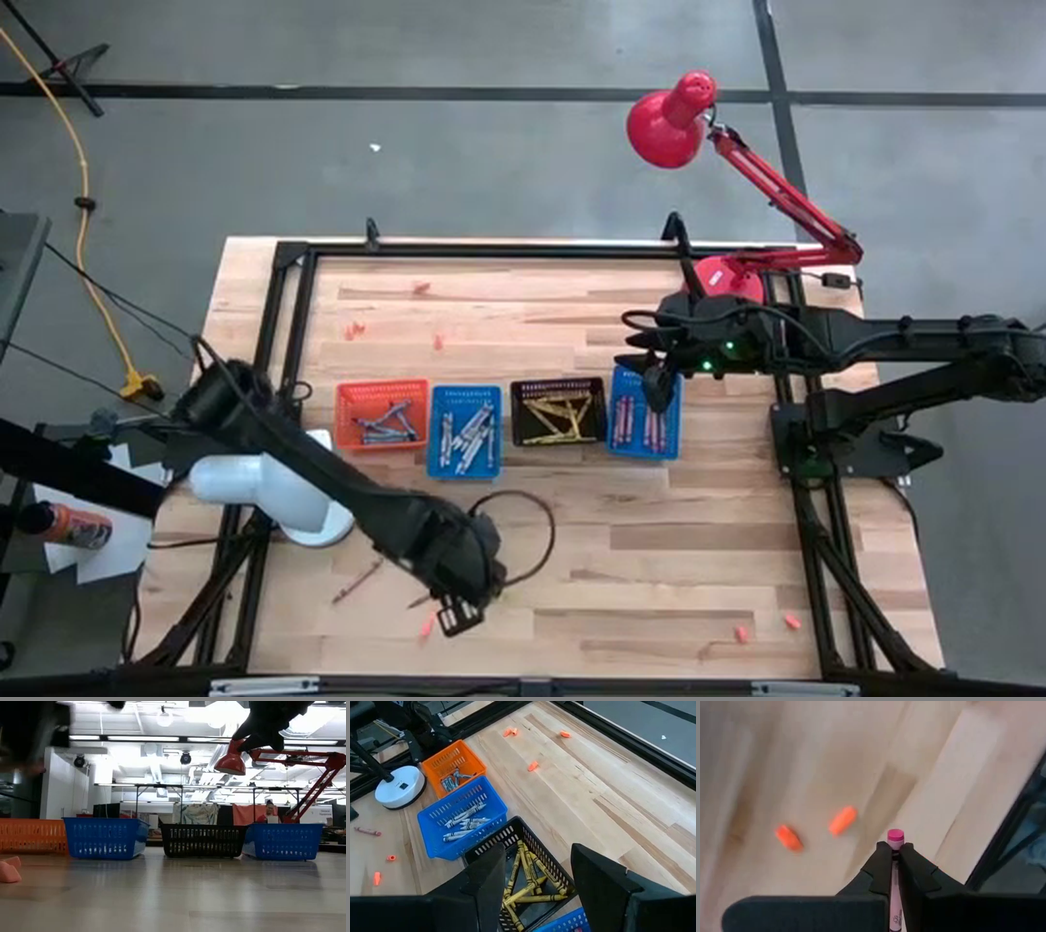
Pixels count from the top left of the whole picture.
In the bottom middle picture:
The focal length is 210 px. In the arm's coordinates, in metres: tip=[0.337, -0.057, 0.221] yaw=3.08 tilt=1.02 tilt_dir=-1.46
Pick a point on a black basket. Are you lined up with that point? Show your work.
Black basket: at (527, 869)
Going straight down, the gripper lands at: (569, 917)
Offset right in the image ~ -0.060 m
Offset up in the image ~ 0.080 m
Image right, in the arm's axes = (cos(yaw), sin(yaw)) = (cos(3.08), sin(3.08)) = (-0.998, 0.062)
Image up, in the arm's axes = (-sin(yaw), cos(yaw)) = (-0.062, -0.998)
Move = offset right * image right + offset up * image up = -0.060 * (-0.998, 0.062) + 0.080 * (-0.062, -0.998) = (0.055, -0.084) m
New position = tip + move = (0.337, -0.057) + (0.055, -0.084) = (0.392, -0.141) m
Distance to move = sqrt(0.055**2 + (-0.084)**2) = 0.100 m
Lined up (within 0.02 m)? 0.100 >= 0.02, so no
